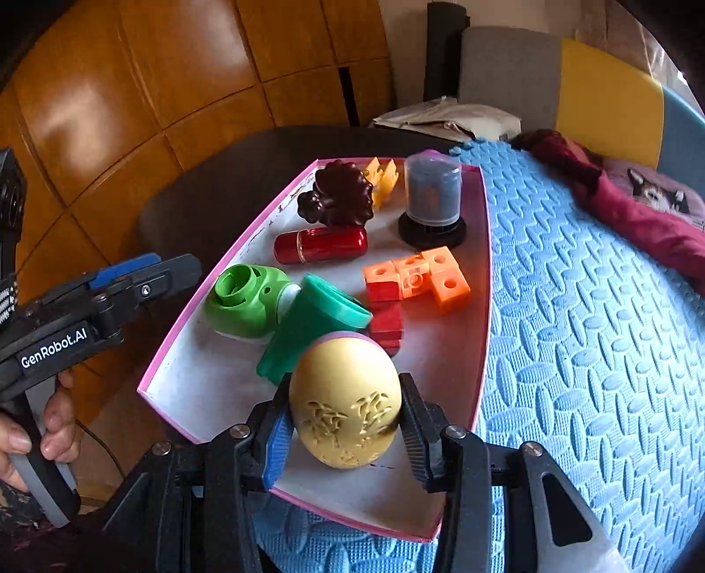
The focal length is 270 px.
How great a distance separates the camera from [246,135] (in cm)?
77.0

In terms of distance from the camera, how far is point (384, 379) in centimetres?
9.2

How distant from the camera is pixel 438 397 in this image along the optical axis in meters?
0.135

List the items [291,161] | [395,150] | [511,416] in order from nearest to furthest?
[511,416] < [395,150] < [291,161]

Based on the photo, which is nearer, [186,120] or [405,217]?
[405,217]

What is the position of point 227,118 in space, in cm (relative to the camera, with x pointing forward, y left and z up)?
(68.1, 40.1, 63.5)

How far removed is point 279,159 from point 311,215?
36.7 cm

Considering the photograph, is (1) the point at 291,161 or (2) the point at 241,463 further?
(1) the point at 291,161

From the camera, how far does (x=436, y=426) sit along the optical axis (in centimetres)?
8.0

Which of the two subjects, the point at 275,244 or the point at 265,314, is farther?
the point at 275,244

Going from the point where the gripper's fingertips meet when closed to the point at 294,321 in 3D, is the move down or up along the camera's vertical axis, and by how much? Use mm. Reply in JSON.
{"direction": "up", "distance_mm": 30}

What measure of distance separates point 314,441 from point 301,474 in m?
0.045

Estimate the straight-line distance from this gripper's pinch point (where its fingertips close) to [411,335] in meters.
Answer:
0.053

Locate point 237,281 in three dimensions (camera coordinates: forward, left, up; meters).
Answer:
(0.166, 0.071, 0.017)

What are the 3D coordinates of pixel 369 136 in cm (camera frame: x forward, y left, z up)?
(44.4, -4.4, 32.8)

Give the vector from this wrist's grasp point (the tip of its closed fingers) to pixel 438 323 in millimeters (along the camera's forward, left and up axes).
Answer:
(32, -56, 26)

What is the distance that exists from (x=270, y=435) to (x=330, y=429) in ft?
0.076

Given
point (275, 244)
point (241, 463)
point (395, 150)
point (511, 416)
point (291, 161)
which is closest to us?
point (241, 463)

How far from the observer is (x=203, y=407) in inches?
6.02

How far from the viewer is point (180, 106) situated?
0.541m

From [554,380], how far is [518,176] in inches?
10.55

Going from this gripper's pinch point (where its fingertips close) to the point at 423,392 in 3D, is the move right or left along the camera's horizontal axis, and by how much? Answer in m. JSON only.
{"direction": "right", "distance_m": 0.041}

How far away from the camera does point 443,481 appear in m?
0.062

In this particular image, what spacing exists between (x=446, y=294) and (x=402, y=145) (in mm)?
350

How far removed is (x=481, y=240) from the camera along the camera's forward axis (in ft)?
0.594

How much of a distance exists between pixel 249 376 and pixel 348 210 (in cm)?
13.8

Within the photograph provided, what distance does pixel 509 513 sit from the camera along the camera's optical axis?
4.9 centimetres
